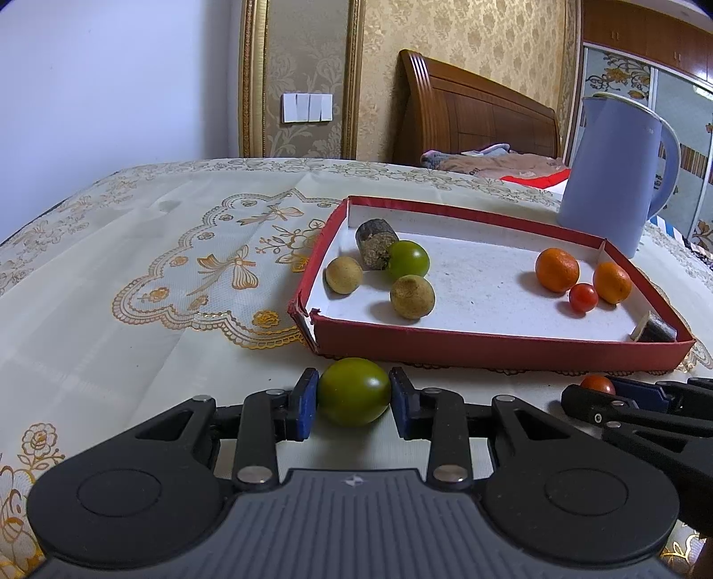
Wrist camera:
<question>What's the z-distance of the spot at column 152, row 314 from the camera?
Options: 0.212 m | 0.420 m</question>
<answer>0.212 m</answer>
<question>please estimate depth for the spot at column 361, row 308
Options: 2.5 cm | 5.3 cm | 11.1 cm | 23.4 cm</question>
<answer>23.4 cm</answer>
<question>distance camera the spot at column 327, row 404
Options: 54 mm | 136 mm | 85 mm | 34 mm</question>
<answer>136 mm</answer>
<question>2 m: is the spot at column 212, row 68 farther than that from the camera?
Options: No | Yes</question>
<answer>No</answer>
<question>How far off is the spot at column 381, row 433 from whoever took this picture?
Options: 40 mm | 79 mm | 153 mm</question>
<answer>153 mm</answer>
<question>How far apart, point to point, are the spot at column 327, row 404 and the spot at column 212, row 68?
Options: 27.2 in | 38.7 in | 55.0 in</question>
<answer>38.7 in</answer>
